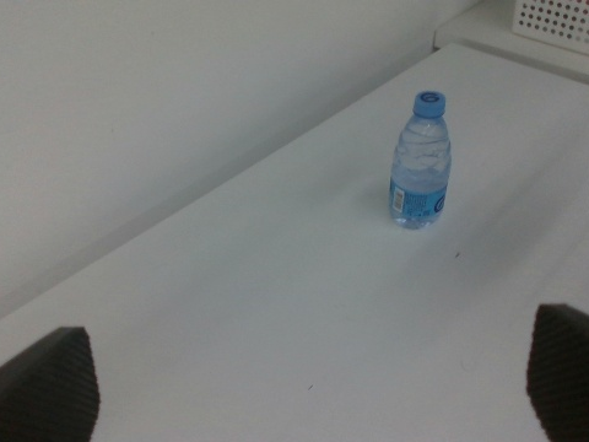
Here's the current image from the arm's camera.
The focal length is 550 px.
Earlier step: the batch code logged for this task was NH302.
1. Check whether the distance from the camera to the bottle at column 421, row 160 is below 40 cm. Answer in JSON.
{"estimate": false}
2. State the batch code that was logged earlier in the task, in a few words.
Batch code NH302
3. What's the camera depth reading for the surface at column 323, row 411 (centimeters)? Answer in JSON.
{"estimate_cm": 49.2}
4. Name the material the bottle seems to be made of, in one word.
Plastic
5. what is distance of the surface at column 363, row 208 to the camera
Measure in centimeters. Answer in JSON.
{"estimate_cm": 67.7}
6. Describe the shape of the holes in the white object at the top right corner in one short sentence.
The holes are small and round.
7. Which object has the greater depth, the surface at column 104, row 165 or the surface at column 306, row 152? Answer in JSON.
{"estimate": "surface at column 306, row 152"}
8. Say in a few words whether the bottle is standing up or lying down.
Standing upright
